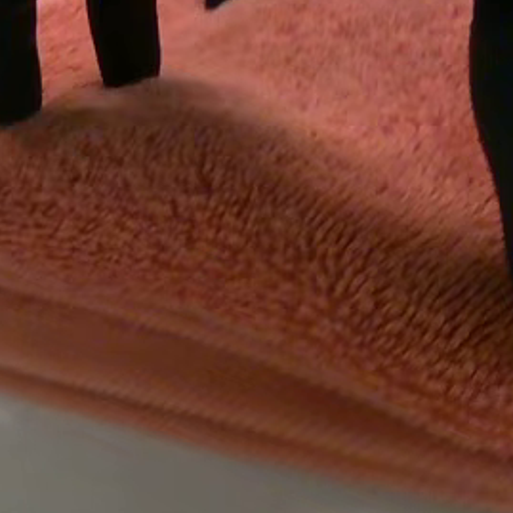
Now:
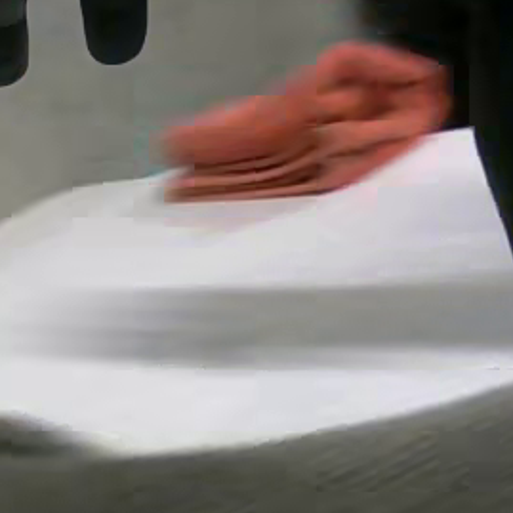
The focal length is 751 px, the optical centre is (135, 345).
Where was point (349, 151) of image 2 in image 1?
out of view
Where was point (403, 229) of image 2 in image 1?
out of view
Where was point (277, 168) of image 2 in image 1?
out of view
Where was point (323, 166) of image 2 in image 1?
out of view
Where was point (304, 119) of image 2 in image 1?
out of view
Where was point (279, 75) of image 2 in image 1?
out of view
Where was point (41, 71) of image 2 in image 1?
out of view
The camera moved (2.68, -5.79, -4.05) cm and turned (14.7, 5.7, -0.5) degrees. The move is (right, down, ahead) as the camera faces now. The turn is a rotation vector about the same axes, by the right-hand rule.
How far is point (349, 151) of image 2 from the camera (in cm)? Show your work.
Same point in image 1: out of view, so can't triangulate
Depth by eye: about 58.2 cm
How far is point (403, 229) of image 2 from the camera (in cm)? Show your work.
Same point in image 1: out of view, so can't triangulate
Depth by eye: about 46.5 cm
